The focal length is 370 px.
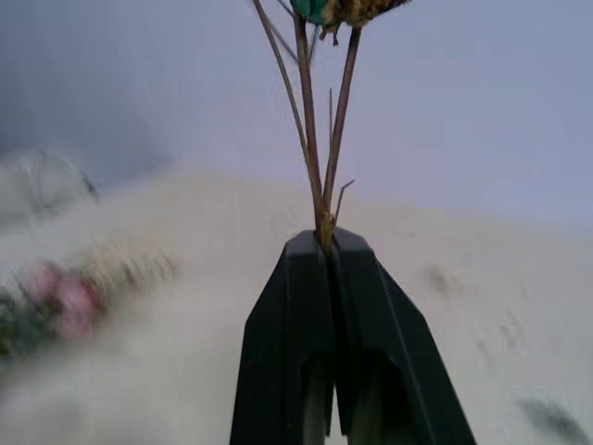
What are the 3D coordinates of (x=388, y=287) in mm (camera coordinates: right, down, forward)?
(19, 13, 72)

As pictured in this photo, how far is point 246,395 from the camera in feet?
0.19

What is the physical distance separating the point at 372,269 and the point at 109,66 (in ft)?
3.33

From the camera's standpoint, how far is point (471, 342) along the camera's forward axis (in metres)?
0.35

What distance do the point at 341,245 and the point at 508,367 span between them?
32.3cm

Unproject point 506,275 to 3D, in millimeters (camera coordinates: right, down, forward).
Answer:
(261, 65, 441)

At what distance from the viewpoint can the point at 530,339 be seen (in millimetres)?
345

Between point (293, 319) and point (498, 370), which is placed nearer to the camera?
point (293, 319)

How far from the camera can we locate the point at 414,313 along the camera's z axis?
0.07 metres

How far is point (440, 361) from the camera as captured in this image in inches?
2.47

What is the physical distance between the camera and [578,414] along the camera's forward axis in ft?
0.90

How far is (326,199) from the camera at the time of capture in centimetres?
9.9

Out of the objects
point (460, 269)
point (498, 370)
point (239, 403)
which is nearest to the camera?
point (239, 403)

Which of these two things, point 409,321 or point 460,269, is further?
point 460,269

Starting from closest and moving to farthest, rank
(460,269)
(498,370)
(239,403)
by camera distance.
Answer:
1. (239,403)
2. (498,370)
3. (460,269)

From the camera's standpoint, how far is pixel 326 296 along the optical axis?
6.8cm

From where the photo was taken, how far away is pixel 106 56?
34.74 inches

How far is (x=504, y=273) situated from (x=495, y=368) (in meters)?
0.16

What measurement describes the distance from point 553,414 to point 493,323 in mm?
106

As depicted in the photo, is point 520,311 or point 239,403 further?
point 520,311

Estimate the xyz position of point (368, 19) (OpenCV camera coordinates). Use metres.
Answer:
(0.020, -0.052, 0.093)

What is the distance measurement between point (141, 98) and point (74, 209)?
1.018ft

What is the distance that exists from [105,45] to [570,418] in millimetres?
1062
